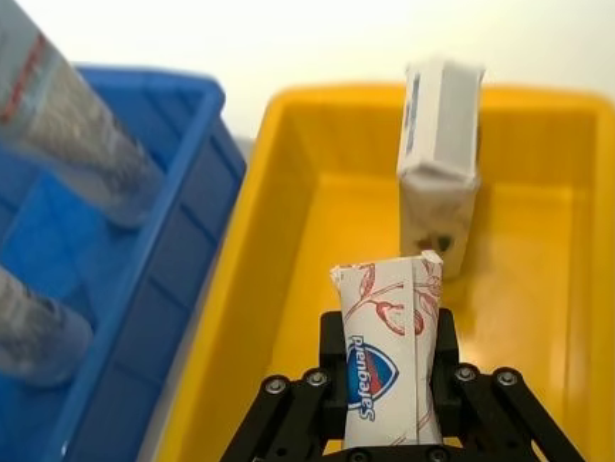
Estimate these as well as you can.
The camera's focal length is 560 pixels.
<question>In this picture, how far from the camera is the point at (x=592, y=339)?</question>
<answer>0.211 m.</answer>
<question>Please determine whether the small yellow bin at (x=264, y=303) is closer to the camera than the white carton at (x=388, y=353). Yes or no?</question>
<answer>No.</answer>
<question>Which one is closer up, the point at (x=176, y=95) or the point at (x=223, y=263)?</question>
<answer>The point at (x=223, y=263).</answer>
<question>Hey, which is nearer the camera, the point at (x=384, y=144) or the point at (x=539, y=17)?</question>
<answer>The point at (x=384, y=144).</answer>
